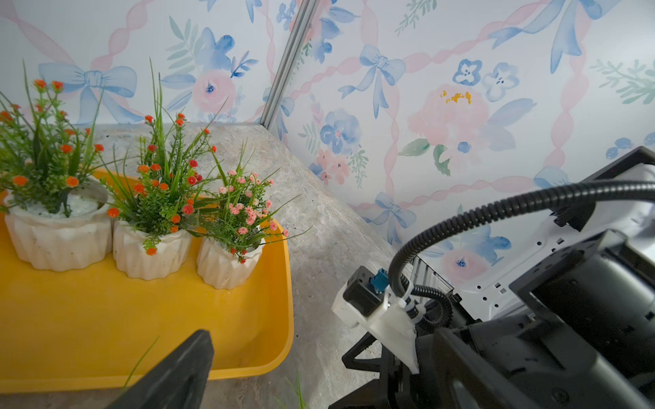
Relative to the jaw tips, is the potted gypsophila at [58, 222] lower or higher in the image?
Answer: Higher.
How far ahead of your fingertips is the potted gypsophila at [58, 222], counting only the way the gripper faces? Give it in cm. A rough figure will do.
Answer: 15
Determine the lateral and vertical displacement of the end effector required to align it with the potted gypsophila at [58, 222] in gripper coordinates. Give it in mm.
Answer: left by 280, then down by 33
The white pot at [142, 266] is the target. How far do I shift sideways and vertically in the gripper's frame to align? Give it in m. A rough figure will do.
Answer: left by 0.24, then down by 0.11
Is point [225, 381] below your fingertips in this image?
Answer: Yep.
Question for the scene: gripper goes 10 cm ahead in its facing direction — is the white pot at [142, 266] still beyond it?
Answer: Yep.
